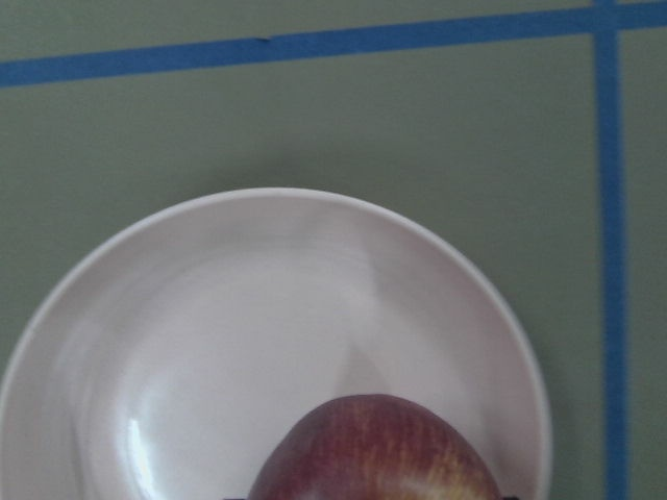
Is the spot at pixel (91, 380) further away from the camera than the spot at pixel (332, 440)? True or false?

True.

Tell me the distance from the viewpoint to the spot at pixel (665, 342). Report lengths in inches. Roughly is fine.

8

How far is the spot at pixel (202, 103) away from the spot at pixel (665, 342)? Report lengths in inches. Roughly is fine.

9

Check whether the distance from the camera to the spot at pixel (412, 317) is below 16 inches. True or false?

True.

Compute the norm of the vector from the spot at pixel (355, 386) to the spot at pixel (332, 440). Report lengths in inches. Roughly is fine.

2

